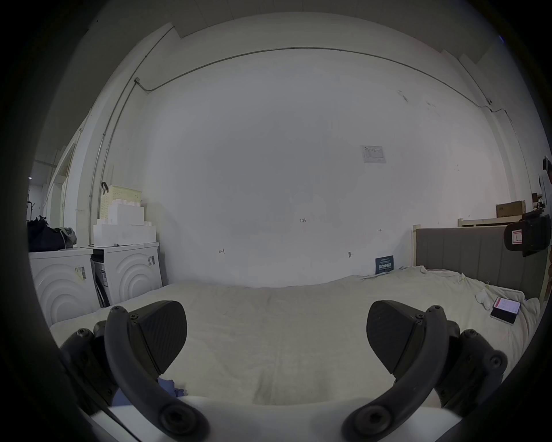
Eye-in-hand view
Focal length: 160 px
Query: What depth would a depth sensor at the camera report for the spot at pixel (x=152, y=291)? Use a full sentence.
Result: The estimated depth of the spot at pixel (x=152, y=291) from the camera is 33.6 in.
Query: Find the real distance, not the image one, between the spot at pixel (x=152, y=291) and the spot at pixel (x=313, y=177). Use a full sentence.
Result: Taking depth into account, the spot at pixel (x=152, y=291) and the spot at pixel (x=313, y=177) are 57.1 in apart.
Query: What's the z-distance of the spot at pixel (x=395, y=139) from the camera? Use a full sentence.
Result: From the look of it, the spot at pixel (x=395, y=139) is 44.4 in from the camera.
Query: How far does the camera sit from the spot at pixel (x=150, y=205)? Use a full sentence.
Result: The camera's distance to the spot at pixel (x=150, y=205) comes out to 52.5 in.
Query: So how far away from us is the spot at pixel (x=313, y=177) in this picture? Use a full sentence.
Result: From the lens, the spot at pixel (x=313, y=177) is about 46.8 in away.
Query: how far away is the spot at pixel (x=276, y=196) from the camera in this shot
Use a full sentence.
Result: Seen from the camera, the spot at pixel (x=276, y=196) lies at a depth of 47.6 in.
